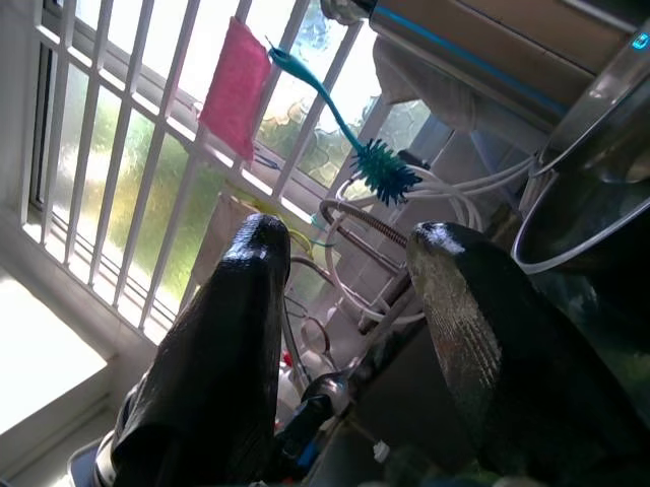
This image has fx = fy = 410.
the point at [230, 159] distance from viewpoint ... 32.1 in
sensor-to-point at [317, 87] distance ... 24.0 in
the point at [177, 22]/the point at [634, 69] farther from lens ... the point at [177, 22]
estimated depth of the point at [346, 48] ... 25.1 in
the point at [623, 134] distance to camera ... 7.1 in
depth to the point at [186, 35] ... 29.8 in
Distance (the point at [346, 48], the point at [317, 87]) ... 3.6 in
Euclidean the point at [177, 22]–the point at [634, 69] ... 31.9 in
